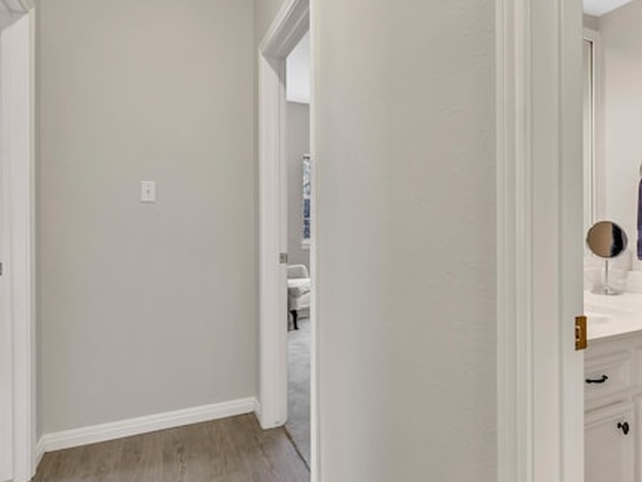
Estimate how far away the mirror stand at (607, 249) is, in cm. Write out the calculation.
Endpoints: (610, 220), (596, 292)
Physical size ≈ 31.9 cm
Size in pixels = √((610 - 596)² + (292 - 220)²) = 73 px
Focal length ≈ 490 px
Distance = focal length × physical size / size in pixels = 490 × 31.9 / 73 = 214.1 cm
